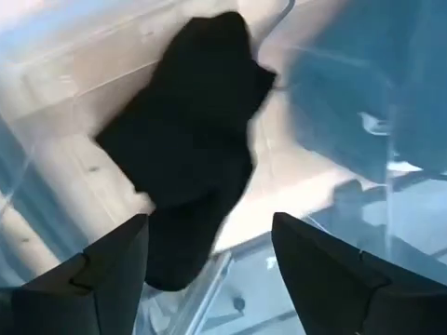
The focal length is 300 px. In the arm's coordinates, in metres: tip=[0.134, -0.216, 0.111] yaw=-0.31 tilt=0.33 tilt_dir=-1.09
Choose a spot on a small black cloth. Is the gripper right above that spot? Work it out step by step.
Small black cloth: pixel (192, 140)
Spot straight below the gripper: (155, 108)
Offset right in the image ≈ 0.024 m
Offset up in the image ≈ -0.022 m
Image right, in the arm's axes = (cos(yaw), sin(yaw)) = (cos(-0.31), sin(-0.31)) = (0.952, -0.305)
Image up, in the arm's axes = (-sin(yaw), cos(yaw)) = (0.305, 0.952)
Move = offset right × image right + offset up × image up = 0.024 × (0.952, -0.305) + (-0.022) × (0.305, 0.952) = (0.016, -0.028) m
Goal = tip + move = (0.134, -0.216) + (0.016, -0.028) = (0.150, -0.244) m
Distance to move = √(0.016² + (-0.028)²) = 0.032 m
Lined up (within 0.02 m)? 0.032 ≥ 0.02, so no
